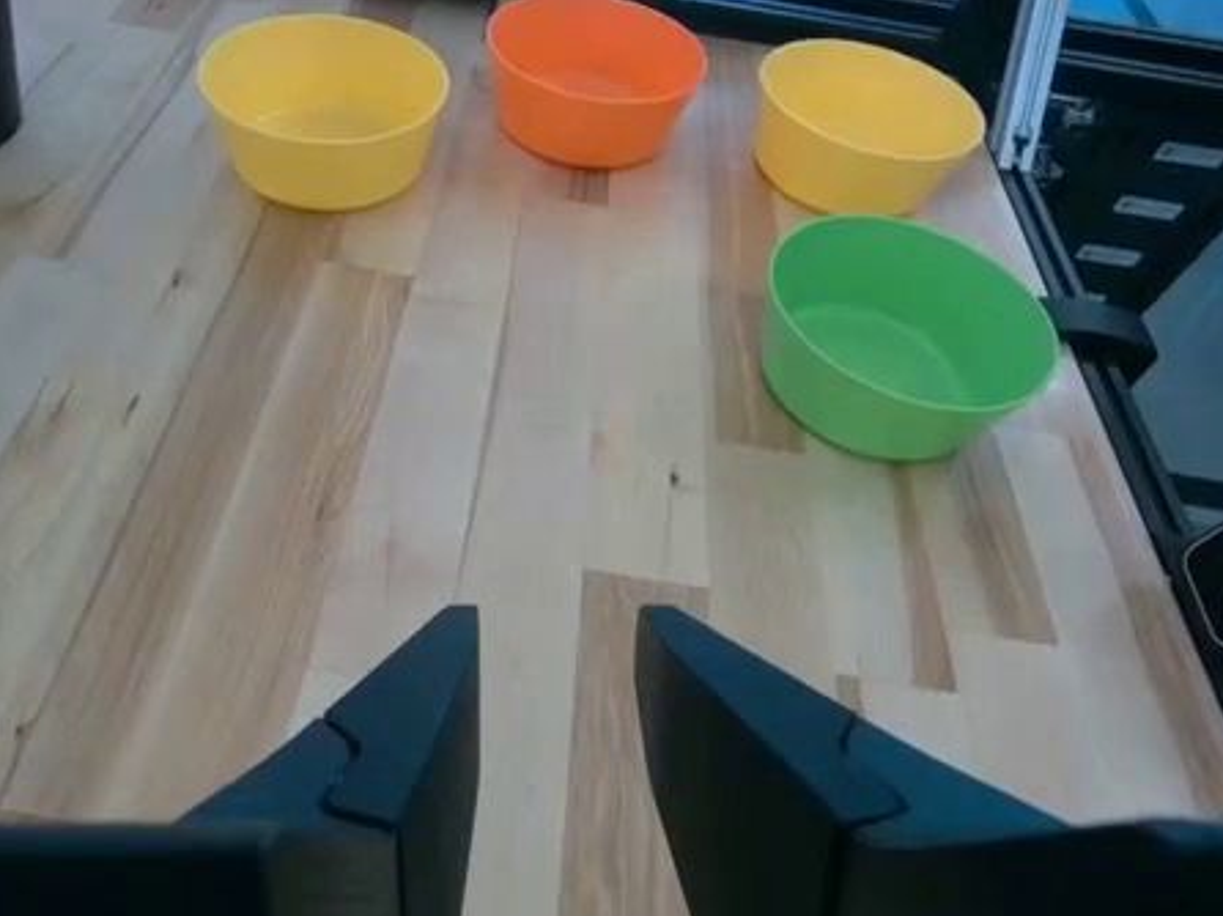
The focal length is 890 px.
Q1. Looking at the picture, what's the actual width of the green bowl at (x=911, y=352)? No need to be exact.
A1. 12 cm

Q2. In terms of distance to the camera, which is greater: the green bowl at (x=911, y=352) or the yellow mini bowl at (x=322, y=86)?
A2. The yellow mini bowl

